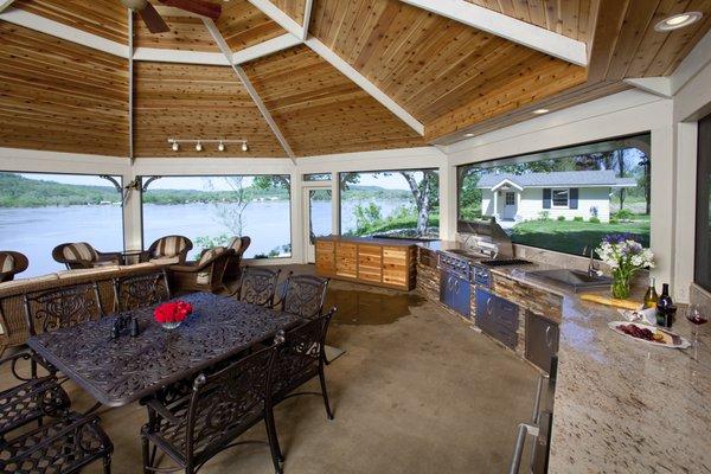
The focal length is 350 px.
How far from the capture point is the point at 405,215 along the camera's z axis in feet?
23.7

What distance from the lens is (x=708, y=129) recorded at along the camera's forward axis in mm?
2346

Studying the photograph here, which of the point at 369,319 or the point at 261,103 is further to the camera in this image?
the point at 261,103

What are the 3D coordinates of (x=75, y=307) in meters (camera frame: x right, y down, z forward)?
(-2.36, 0.59, 2.94)

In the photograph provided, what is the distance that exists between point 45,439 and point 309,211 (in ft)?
23.2

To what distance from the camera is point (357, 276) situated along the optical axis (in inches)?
264

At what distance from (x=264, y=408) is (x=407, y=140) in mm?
5364

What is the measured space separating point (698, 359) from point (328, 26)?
14.0 ft

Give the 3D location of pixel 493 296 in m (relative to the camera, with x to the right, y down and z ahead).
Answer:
(1.52, 0.66, 3.84)

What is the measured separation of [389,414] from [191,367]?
147cm

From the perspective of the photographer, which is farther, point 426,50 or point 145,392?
point 426,50

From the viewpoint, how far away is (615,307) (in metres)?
2.47

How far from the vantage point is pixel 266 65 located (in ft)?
17.3

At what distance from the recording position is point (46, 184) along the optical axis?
23.1ft

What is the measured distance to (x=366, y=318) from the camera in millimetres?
4770

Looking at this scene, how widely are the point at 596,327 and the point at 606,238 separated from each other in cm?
105

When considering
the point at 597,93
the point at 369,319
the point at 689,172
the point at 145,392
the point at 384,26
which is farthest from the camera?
the point at 369,319

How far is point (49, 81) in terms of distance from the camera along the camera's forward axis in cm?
502

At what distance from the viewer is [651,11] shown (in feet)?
5.26

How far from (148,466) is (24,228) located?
24.7 feet

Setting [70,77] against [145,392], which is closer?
[145,392]

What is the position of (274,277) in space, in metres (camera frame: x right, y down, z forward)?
(-0.79, 0.40, 3.42)

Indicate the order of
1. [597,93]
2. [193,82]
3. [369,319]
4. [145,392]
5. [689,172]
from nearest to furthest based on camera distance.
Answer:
[145,392]
[689,172]
[597,93]
[369,319]
[193,82]
